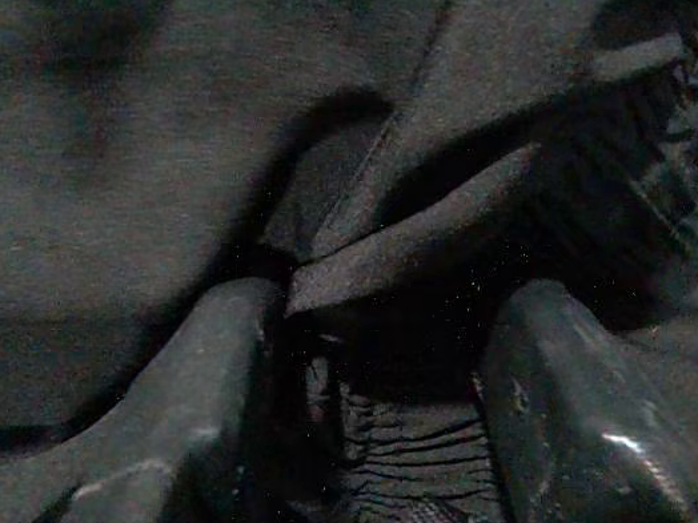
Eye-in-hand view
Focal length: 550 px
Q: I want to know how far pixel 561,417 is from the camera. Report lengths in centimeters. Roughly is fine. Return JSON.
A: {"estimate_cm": 7}
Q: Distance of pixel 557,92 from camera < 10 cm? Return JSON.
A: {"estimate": true}
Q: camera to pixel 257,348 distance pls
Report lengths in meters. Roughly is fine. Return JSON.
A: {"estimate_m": 0.08}
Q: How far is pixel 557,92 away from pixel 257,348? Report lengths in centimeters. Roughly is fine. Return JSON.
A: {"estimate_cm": 5}
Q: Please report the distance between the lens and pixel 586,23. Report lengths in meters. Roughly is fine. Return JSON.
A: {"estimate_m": 0.07}
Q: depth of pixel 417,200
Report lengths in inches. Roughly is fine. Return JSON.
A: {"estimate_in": 3}
